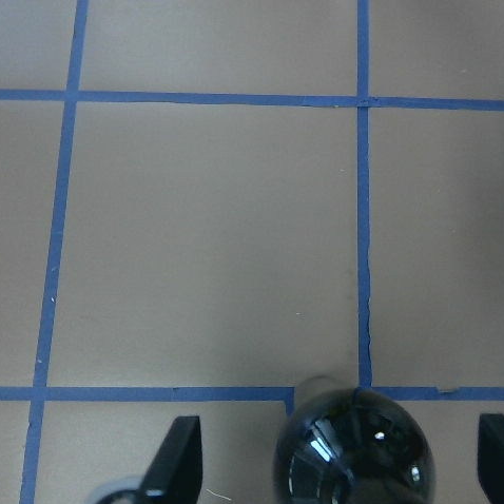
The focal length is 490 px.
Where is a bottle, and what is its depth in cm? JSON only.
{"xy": [351, 448], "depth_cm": 19.6}
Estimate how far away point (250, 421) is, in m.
0.36
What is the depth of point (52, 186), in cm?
39.3
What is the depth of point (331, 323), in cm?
37.9
